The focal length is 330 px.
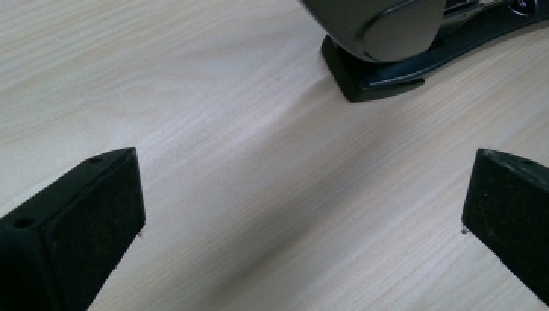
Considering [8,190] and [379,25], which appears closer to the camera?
[379,25]

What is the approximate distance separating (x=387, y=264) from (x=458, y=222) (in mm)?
49

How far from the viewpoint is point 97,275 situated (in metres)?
0.073

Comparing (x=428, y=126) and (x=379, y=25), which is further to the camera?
(x=428, y=126)

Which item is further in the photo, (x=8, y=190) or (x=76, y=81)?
(x=76, y=81)

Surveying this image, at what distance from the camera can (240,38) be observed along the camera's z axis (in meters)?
0.207

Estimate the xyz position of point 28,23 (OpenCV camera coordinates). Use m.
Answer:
(-0.148, -0.079, 0.200)

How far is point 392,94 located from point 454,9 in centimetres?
5.4

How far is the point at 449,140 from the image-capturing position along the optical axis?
0.195 meters

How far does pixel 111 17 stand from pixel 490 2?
0.224 metres

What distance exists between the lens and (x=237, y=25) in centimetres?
21.0

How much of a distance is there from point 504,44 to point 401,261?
6.60 inches

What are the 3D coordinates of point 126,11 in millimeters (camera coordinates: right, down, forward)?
(-92, -90, 208)

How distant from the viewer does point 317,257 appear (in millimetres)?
168

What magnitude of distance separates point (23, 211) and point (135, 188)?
30 mm

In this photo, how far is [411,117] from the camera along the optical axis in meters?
0.198

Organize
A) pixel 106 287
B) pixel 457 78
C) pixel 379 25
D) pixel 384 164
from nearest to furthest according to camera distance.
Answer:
pixel 379 25
pixel 106 287
pixel 384 164
pixel 457 78

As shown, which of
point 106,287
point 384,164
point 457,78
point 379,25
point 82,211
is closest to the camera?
point 82,211

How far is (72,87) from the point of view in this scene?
0.189m

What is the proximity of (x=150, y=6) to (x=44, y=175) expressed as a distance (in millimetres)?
119

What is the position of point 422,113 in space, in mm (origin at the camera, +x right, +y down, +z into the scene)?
(91, -26, 200)

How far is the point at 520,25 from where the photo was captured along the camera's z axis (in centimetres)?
20.8

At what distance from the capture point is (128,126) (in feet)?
0.603
